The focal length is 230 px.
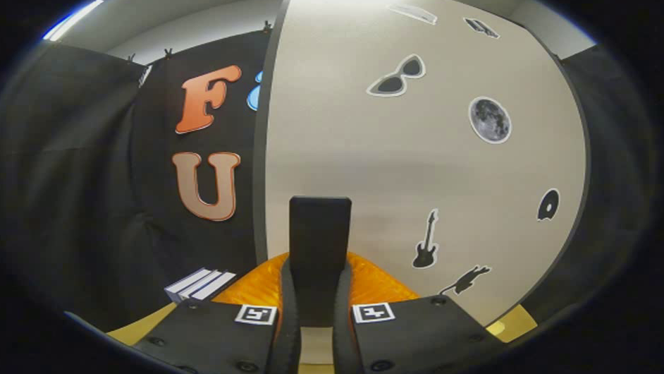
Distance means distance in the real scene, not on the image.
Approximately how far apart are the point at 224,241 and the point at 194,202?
19.3cm

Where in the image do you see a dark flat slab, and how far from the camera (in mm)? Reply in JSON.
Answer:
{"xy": [319, 252], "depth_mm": 111}

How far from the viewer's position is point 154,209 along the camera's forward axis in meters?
0.732

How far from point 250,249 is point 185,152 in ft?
1.542

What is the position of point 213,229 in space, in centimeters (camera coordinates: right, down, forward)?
(-40.3, 17.3, 70.6)

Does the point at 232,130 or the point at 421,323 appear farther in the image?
the point at 232,130

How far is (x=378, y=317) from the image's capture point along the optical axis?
0.067 m

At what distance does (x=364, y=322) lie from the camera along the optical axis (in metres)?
0.065

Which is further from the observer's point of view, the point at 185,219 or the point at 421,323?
the point at 185,219

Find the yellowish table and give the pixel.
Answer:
(141,329)

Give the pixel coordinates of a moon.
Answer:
(489, 120)

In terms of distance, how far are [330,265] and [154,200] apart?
94.3cm

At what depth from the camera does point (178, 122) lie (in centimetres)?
74.3

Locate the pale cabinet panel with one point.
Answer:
[353, 146]

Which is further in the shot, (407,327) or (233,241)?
(233,241)

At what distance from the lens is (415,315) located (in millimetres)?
66

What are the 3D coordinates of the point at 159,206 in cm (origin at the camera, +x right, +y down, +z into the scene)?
(-68.2, 9.9, 73.3)

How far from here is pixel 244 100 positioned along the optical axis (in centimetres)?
72.6

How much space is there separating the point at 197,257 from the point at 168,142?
53.3 cm

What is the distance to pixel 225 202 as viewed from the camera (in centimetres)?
69.1

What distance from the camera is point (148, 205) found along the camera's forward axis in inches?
28.70

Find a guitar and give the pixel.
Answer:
[424,247]
